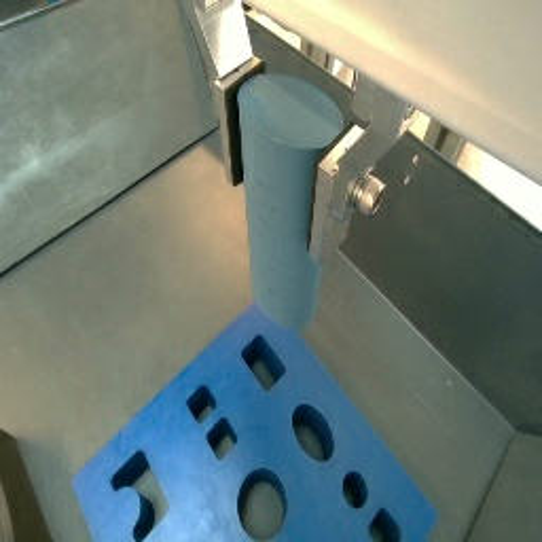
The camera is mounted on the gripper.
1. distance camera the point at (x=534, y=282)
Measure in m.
I'd estimate 0.291 m.
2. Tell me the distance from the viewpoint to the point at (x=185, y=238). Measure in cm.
I'd say 47.9 cm.
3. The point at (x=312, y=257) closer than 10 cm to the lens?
Nope
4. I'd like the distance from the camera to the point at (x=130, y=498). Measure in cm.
Depth: 28.4 cm.
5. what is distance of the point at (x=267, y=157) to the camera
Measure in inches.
4.7 in or so.
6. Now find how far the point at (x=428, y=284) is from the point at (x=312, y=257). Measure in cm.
Roughly 29.6 cm.
